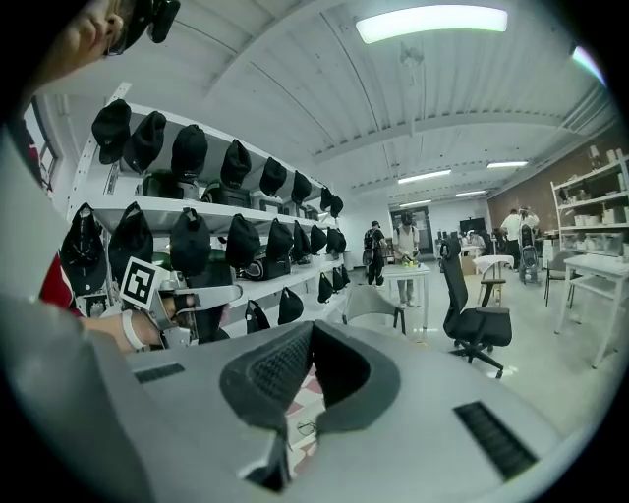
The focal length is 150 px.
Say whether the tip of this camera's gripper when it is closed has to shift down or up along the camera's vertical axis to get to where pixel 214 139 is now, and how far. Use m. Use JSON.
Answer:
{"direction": "up", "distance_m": 0.622}

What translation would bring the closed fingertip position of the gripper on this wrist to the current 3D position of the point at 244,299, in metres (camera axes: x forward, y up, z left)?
(0.540, -0.184, 0.324)

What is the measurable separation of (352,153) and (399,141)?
90.2 cm

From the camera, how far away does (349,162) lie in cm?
277.2

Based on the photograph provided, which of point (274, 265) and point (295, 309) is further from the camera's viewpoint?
point (274, 265)

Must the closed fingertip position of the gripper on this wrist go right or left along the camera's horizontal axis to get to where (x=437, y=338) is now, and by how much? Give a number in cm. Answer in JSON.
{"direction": "right", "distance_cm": 145.5}

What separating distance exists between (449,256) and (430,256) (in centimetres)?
463.3

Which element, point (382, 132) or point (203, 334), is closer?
point (203, 334)

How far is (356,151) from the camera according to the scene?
2.154 m

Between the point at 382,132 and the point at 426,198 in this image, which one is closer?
the point at 382,132

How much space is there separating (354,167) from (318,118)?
162.1 cm

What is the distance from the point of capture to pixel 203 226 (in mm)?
456

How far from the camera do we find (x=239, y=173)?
0.626 m

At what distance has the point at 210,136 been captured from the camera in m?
0.544

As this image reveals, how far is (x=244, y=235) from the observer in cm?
58.9

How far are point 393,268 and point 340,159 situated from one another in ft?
7.389

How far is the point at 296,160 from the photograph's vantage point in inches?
96.78

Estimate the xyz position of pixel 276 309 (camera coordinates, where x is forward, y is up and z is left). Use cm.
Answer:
(143.5, -62.5, 38.3)

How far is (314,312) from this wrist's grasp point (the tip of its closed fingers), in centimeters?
130.4

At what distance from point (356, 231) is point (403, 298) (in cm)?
290.1

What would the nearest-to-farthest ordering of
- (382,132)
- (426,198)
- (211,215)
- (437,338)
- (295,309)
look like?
(211,215)
(295,309)
(437,338)
(382,132)
(426,198)

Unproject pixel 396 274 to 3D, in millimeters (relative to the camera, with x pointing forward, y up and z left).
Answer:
(1756, -328, -1068)

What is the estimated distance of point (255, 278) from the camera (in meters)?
0.991

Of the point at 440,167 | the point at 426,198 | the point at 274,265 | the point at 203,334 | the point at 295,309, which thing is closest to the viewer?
the point at 203,334

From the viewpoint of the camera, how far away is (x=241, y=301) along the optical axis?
24.82 inches

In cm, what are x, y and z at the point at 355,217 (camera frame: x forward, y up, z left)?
(481.4, 106.5, -138.9)

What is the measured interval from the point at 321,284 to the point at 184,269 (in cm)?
96.7
